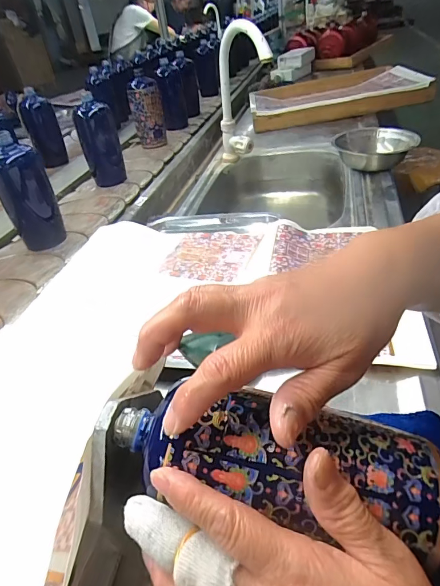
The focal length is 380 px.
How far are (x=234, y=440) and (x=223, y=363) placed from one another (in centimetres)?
4.8

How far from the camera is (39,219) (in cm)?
68.7

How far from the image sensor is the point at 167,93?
1.15 m

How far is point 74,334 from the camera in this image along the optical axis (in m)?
0.48

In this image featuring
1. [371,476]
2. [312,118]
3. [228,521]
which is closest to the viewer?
[228,521]

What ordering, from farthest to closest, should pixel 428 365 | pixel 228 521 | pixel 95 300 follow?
pixel 95 300 > pixel 428 365 > pixel 228 521

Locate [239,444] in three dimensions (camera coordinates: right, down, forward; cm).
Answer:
(1.0, 8.1, 20.4)

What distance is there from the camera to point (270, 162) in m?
0.99

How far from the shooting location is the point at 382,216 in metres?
0.64

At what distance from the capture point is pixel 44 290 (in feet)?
1.84

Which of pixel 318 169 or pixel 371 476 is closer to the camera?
pixel 371 476

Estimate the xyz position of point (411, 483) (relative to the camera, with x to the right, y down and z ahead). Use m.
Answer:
(0.098, 0.098, 0.197)

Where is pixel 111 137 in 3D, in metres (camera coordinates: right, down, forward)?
(-0.255, -0.365, 0.902)

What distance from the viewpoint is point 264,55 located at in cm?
73.5

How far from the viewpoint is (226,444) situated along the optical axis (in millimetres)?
204

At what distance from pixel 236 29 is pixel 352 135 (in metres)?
0.32

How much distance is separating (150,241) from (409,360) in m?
0.45

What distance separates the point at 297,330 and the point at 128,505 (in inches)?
5.26

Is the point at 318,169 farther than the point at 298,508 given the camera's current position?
Yes

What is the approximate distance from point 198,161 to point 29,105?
1.521 ft

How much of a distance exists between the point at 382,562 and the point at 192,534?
0.286ft

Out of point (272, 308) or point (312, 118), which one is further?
point (312, 118)

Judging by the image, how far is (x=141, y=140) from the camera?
109.9cm
